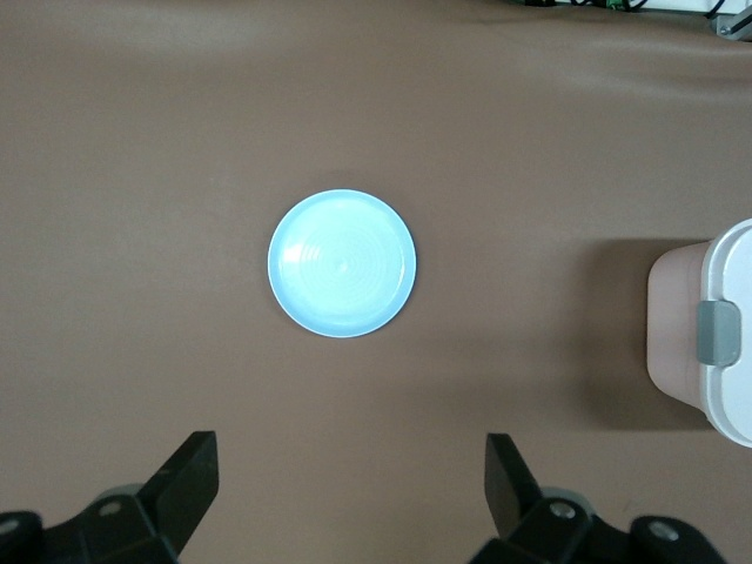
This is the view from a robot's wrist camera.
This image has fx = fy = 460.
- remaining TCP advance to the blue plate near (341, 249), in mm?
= 425
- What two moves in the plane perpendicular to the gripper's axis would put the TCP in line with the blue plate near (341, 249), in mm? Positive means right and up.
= -39, 73
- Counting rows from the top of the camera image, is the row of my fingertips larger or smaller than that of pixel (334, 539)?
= smaller
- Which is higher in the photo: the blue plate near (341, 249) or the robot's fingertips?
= the blue plate near (341, 249)
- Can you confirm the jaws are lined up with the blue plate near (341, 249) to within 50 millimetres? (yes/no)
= no
